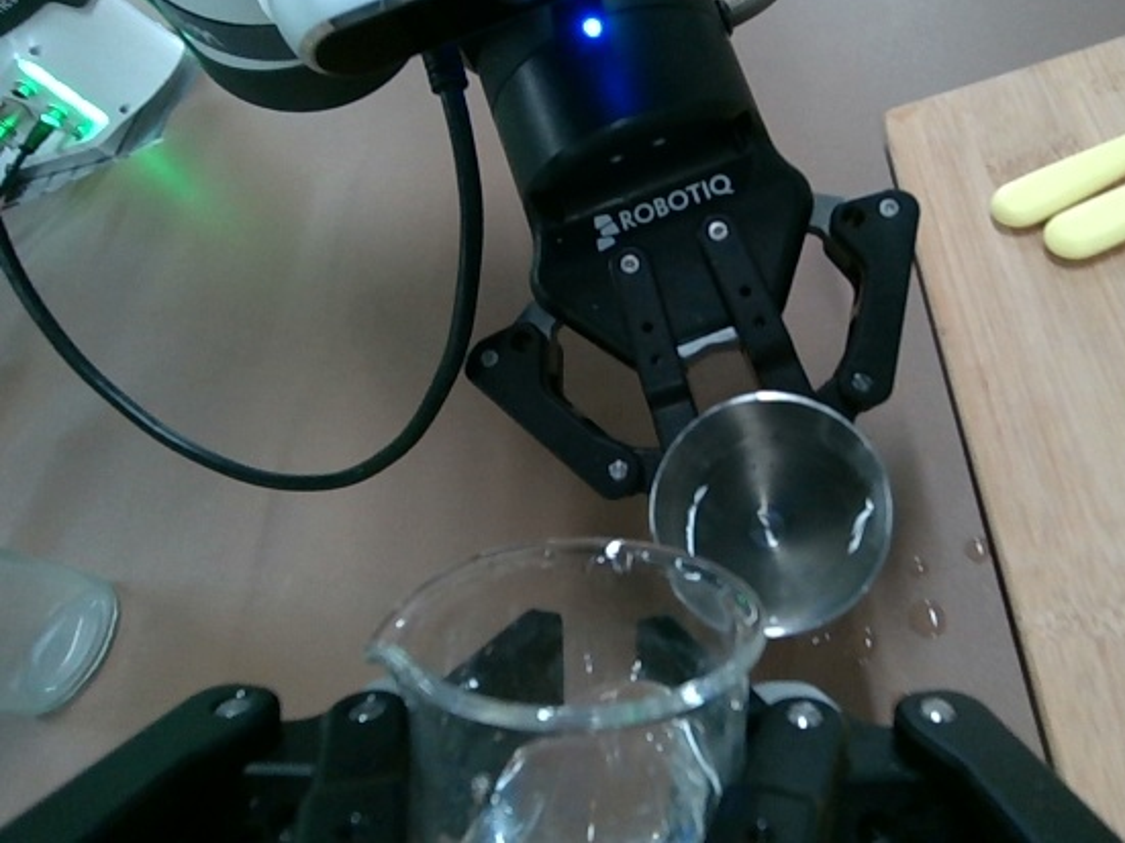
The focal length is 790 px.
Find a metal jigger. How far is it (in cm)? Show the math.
Position in the image: (772, 486)
Endpoints: (689, 426), (871, 581)
Span in pixels = √((871 − 689)² + (581 − 426)²) = 239 px
Real span ≈ 5.3 cm
Distance = focal length × real span / span in pixels = 790 × 5.3 / 239 = 17.5 cm
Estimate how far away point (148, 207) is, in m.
0.67
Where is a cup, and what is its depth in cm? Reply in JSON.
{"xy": [568, 674], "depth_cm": 13.8}
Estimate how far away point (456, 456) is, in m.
0.39
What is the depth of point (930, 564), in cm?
27.5
